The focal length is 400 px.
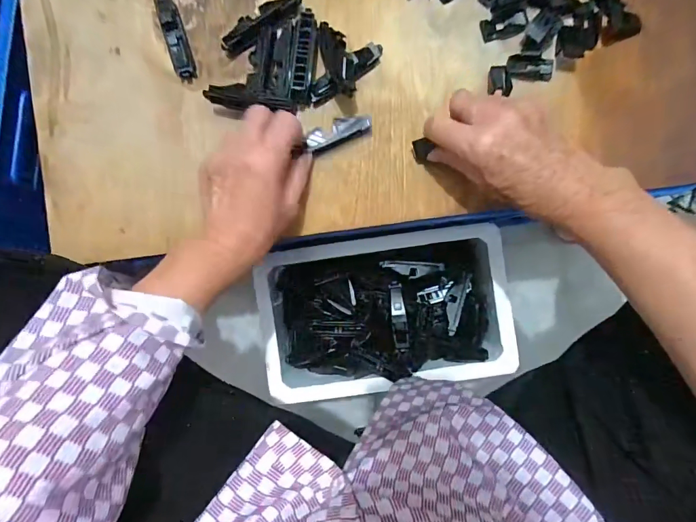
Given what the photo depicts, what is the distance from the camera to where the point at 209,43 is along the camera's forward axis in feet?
1.225

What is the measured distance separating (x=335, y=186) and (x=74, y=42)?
11.08 inches

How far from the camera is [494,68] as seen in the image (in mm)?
363

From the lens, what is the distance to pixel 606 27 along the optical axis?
0.358 m

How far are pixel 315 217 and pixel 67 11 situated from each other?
0.302 m

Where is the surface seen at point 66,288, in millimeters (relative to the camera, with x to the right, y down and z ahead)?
(-185, 18, 261)

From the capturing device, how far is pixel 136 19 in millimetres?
373

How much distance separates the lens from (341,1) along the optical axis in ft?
1.212

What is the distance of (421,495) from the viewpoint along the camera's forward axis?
0.294 metres

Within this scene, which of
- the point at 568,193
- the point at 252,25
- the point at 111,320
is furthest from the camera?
the point at 252,25

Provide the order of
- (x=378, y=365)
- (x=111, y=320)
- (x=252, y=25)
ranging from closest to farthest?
(x=111, y=320) → (x=252, y=25) → (x=378, y=365)

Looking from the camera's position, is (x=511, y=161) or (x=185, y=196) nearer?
(x=511, y=161)

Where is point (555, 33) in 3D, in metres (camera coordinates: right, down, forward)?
(0.192, -0.210, 0.365)

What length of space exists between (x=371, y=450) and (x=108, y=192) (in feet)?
1.089

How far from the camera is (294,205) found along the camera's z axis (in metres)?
0.340

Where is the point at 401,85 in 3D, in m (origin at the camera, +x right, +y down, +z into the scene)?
(0.050, -0.165, 0.372)

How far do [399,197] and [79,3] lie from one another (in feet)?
1.147

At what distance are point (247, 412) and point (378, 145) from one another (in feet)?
0.963

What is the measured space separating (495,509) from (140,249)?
1.241 ft

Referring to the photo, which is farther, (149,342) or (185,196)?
(185,196)

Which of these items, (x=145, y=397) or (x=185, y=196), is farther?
(x=185, y=196)

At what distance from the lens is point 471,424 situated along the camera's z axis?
0.340 meters

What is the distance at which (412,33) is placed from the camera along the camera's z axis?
0.372m
